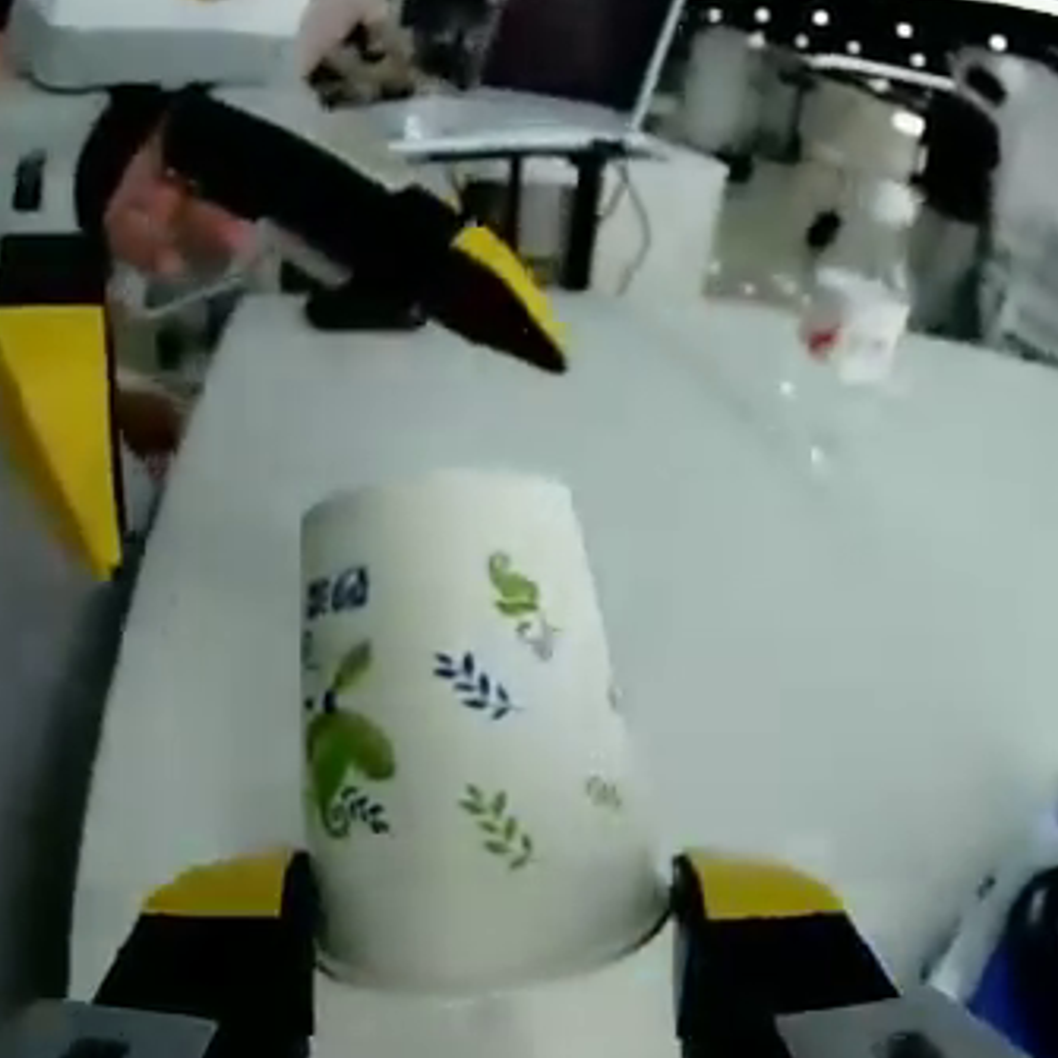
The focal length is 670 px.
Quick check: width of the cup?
5.2 centimeters.

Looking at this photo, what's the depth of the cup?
9.0 centimeters.

